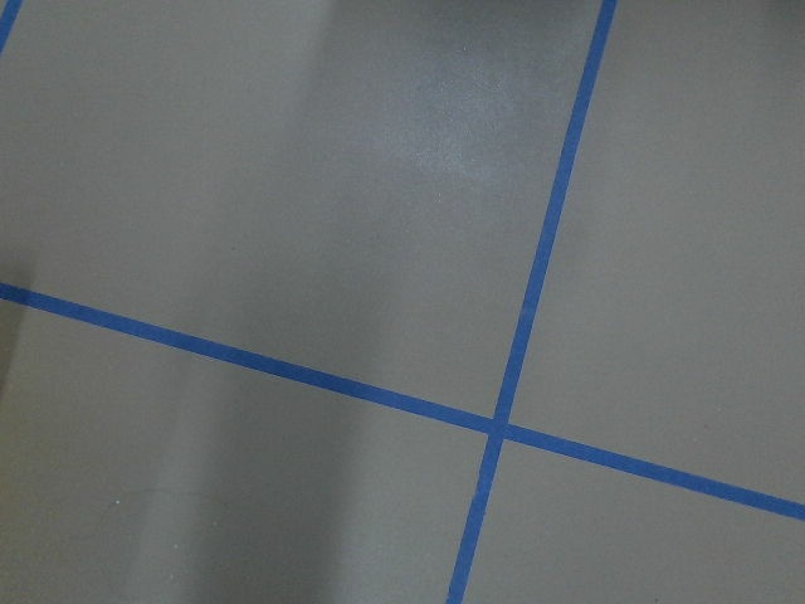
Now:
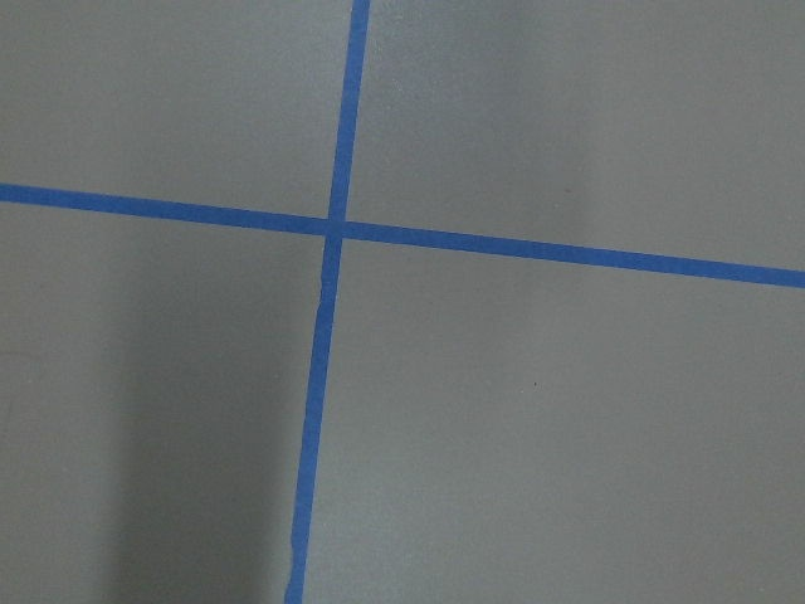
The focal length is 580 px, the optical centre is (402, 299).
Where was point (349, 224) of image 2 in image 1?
[510, 427]
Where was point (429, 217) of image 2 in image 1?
[580, 430]
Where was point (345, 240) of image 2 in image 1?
[505, 441]
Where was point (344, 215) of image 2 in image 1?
[507, 418]
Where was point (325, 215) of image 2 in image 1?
[490, 416]
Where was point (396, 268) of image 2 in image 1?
[545, 472]
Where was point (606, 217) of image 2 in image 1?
[737, 454]
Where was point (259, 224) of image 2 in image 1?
[432, 414]
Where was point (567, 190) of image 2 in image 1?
[705, 425]
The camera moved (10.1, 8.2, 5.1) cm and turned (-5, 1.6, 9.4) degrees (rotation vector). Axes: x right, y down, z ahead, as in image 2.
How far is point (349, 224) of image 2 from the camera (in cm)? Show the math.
Same point in image 1: (510, 427)
Lens distortion: small
With the camera's turn undone = (510, 427) rotated by (5, -1.6, -9.4) degrees = (507, 357)
Parallax in x = 507 - 349 = 158 px
Pixels from centre = 507 - 402 = 105 px
Depth = (focal length · move right - pixels from centre · move ahead) / parallax = (580 · 10.1 - 105 · 5.1) / 158 = (5858 - 535.5) / 158 = 5322.5 / 158 = 33.7 cm
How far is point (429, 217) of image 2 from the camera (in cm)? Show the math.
Same point in image 1: (580, 430)
Lens distortion: small
With the camera's turn undone = (580, 430) rotated by (5, -1.6, -9.4) degrees = (575, 348)
Parallax in x = 575 - 429 = 146 px
Pixels from centre = 575 - 402 = 173 px
Depth = (focal length · move right - pixels from centre · move ahead) / parallax = (580 · 10.1 - 173 · 5.1) / 146 = (5858 - 882.3) / 146 = 4975.7 / 146 = 34.1 cm
